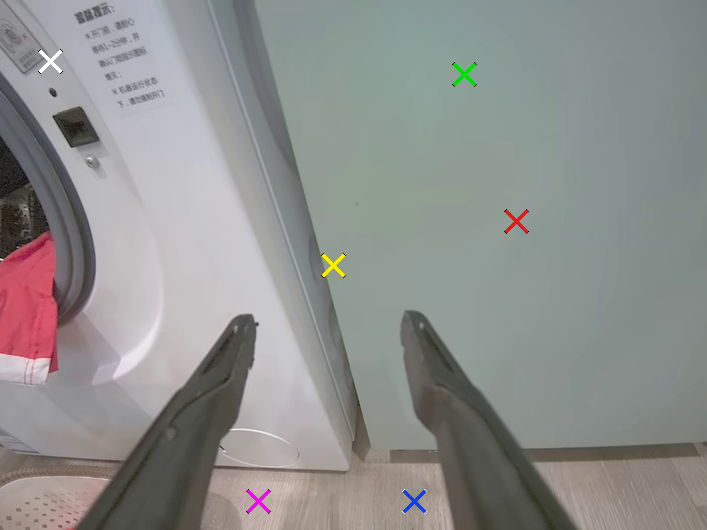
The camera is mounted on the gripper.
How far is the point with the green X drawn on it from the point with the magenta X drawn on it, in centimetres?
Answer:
54.6 cm
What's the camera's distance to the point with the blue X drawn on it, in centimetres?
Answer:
45.7 cm
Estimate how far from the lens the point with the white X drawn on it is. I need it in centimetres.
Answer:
19.1 cm
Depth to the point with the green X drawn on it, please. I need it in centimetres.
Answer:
18.0 cm
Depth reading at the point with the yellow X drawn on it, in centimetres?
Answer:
25.8 cm
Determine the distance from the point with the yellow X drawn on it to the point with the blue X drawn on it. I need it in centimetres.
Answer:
37.0 cm
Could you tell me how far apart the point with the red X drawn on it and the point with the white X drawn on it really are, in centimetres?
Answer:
29.6 cm
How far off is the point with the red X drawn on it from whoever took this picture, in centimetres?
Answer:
23.1 cm
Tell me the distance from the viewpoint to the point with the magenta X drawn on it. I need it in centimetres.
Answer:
47.8 cm
